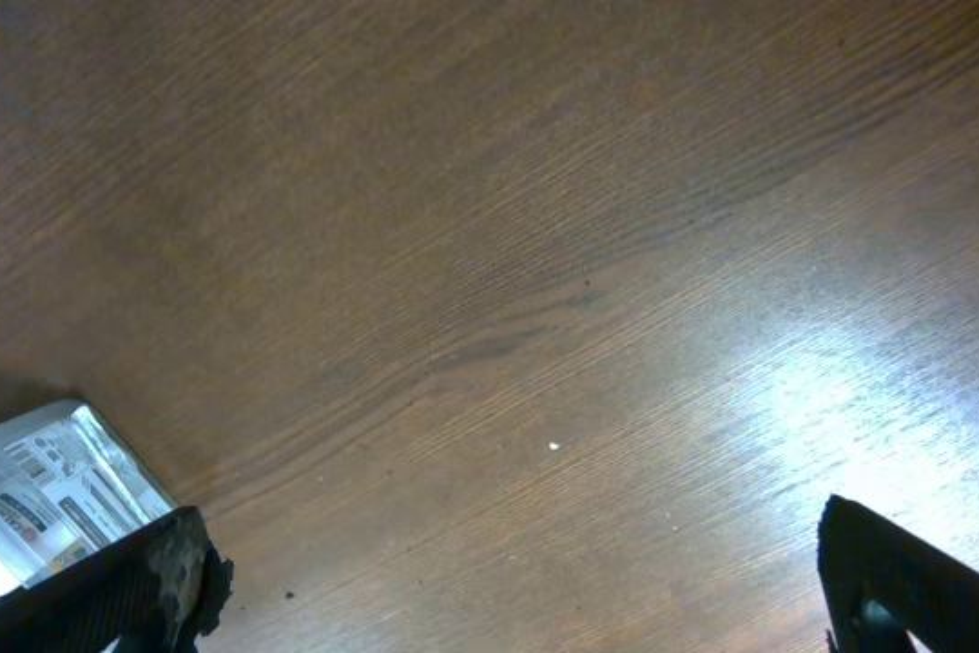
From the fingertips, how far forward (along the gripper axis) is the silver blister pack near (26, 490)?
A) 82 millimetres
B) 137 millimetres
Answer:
B)
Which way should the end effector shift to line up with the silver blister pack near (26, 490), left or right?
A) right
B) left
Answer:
B)
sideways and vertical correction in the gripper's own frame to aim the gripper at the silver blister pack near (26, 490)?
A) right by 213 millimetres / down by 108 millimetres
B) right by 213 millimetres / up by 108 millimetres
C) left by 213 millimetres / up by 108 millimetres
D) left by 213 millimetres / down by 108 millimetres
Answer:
D)
